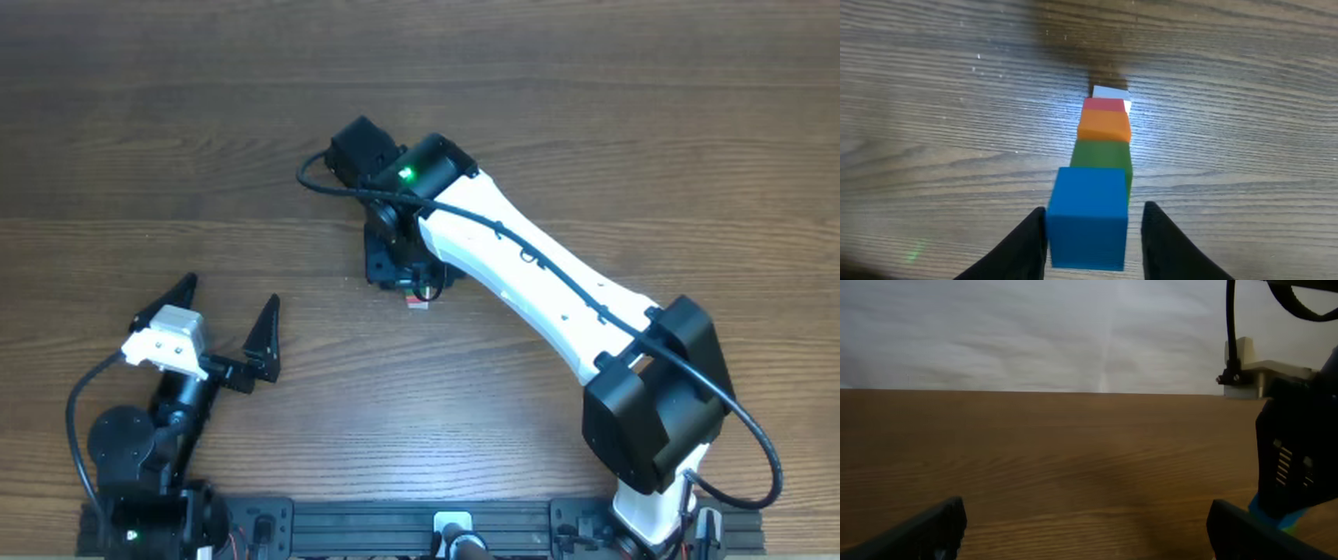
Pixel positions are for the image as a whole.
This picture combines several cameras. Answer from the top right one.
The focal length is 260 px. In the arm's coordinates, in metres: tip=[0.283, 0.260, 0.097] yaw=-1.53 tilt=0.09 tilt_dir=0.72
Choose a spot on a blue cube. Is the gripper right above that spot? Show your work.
Blue cube: pixel (1088, 218)
Where the gripper would land: (1088, 220)
Offset right in the image ≈ 0.001 m
Offset up in the image ≈ 0.015 m
Image right, in the arm's axes = (cos(yaw), sin(yaw)) = (cos(-1.53), sin(-1.53)) = (0.041, -0.999)
Image up, in the arm's axes = (-sin(yaw), cos(yaw)) = (0.999, 0.041)
Move = offset right × image right + offset up × image up = 0.001 × (0.041, -0.999) + 0.015 × (0.999, 0.041) = (0.015, 0.000) m
Goal = tip + move = (0.283, 0.260) + (0.015, 0.000) = (0.298, 0.260) m
Length of the move = √(0.015² + 0.000²) = 0.015 m
Lined up (within 0.02 m)? 0.015 < 0.02, so yes
